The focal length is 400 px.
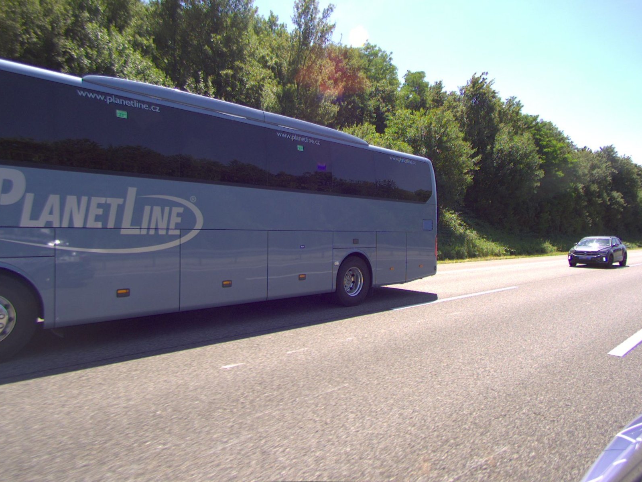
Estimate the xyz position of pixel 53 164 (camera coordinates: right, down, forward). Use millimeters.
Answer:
(-3219, -882, 4688)

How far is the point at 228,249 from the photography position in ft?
20.9

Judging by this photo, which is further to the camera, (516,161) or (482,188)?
(482,188)

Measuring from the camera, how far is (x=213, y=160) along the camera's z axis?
630 centimetres

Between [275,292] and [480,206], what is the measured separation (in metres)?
36.2

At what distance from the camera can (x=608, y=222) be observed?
217 ft

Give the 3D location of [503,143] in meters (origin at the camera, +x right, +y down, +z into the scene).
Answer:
(16.56, -8.57, 36.61)

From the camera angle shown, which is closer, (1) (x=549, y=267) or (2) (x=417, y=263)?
(2) (x=417, y=263)

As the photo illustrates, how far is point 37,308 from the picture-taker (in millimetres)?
4708

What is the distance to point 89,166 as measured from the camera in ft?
16.3

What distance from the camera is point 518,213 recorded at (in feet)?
136

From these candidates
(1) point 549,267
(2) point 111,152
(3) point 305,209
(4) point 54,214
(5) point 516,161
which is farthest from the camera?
(5) point 516,161

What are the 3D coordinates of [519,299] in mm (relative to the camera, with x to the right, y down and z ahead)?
(4564, 1300, 9338)

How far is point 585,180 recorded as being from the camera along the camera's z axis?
56.1 metres

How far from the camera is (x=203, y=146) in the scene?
244 inches

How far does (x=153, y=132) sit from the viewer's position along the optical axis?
5615mm

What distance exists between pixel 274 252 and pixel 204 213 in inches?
57.8

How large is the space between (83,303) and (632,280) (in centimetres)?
1596

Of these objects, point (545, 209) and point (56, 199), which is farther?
point (545, 209)

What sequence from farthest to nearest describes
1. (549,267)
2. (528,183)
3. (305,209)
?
(528,183), (549,267), (305,209)

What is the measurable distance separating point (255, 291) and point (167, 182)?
2.22 metres

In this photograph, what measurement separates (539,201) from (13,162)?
48.4 meters

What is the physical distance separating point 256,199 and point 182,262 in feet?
5.28
